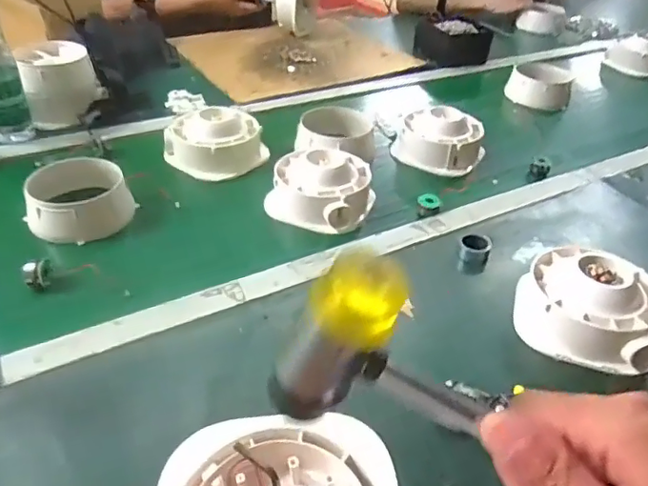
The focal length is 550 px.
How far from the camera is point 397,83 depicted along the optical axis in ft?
3.616

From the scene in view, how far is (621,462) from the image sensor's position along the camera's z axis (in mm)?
191

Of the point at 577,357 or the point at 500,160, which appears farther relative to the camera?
the point at 500,160

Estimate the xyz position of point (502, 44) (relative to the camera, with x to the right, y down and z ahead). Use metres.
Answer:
(0.469, -0.521, 1.433)

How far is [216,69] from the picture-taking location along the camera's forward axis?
1.112 m

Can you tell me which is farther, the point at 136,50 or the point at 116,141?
the point at 136,50

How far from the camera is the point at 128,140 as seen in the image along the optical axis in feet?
2.706

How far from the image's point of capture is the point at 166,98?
3.164 ft

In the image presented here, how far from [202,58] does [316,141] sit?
468mm

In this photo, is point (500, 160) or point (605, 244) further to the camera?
point (500, 160)

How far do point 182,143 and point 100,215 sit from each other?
0.180 metres

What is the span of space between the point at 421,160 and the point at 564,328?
380 mm

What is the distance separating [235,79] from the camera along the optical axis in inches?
40.89

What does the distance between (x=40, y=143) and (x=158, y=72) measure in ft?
0.906

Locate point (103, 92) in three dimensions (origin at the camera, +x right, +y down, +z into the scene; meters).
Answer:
(-0.362, -0.246, 0.896)

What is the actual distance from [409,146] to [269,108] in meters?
0.298

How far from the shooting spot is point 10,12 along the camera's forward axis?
5.753 feet

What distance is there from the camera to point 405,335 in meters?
0.561

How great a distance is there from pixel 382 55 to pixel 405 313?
30.79 inches

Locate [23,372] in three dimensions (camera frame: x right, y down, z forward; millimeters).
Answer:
(-273, 117, 496)

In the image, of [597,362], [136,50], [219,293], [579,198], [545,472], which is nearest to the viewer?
[545,472]

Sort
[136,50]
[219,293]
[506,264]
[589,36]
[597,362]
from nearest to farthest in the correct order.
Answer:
[597,362]
[219,293]
[506,264]
[136,50]
[589,36]

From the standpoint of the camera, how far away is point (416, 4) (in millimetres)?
1465
